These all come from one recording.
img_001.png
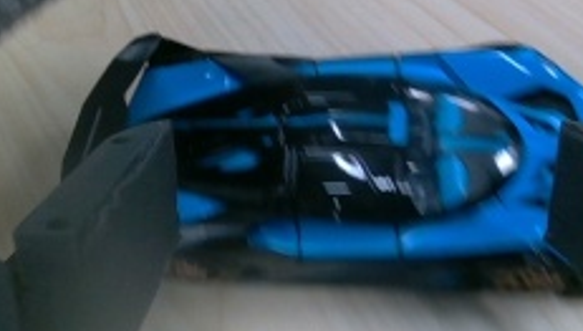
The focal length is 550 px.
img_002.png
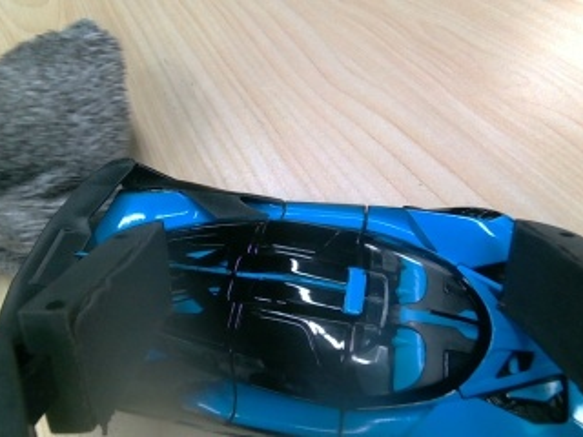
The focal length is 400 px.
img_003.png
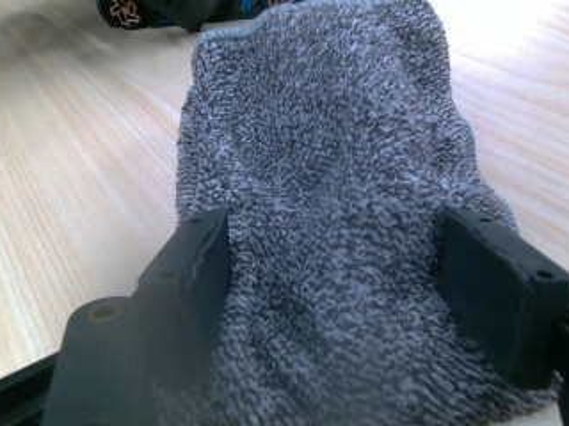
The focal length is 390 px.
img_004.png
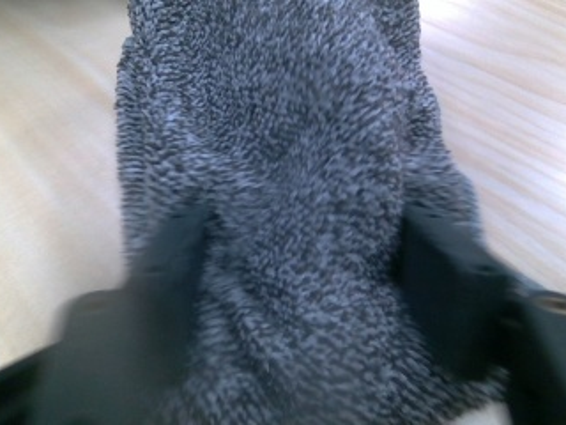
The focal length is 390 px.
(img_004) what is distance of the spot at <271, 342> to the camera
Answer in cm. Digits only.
8.2
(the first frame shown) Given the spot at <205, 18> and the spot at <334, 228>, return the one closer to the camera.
spot at <334, 228>
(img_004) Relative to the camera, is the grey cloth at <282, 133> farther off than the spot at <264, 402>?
yes
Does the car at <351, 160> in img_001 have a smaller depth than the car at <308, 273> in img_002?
no
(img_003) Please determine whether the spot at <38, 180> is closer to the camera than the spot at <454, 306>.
no
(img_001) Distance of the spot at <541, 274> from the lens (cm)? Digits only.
13.1
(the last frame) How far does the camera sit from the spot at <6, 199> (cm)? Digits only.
12.2
